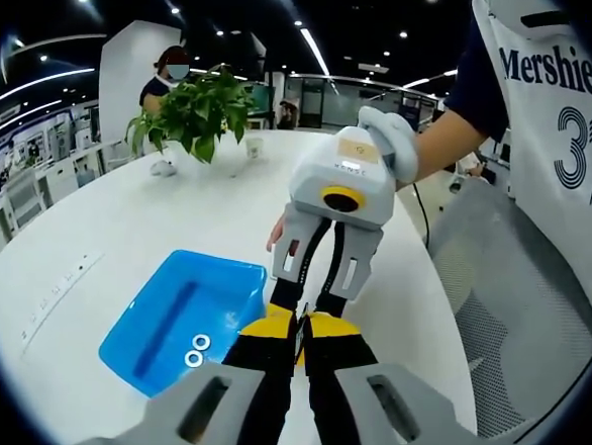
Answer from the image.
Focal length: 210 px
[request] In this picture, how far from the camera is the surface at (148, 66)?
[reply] The distance from the camera to the surface at (148, 66) is 1.894 m.
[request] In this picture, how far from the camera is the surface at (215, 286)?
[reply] The distance from the camera to the surface at (215, 286) is 0.248 m.
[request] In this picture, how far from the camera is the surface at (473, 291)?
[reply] The distance from the camera to the surface at (473, 291) is 0.225 m.
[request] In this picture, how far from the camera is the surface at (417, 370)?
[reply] The distance from the camera to the surface at (417, 370) is 0.157 m.
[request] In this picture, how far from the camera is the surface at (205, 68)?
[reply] The distance from the camera to the surface at (205, 68) is 3.744 m.
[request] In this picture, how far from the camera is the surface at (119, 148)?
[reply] The distance from the camera to the surface at (119, 148) is 1.832 m.
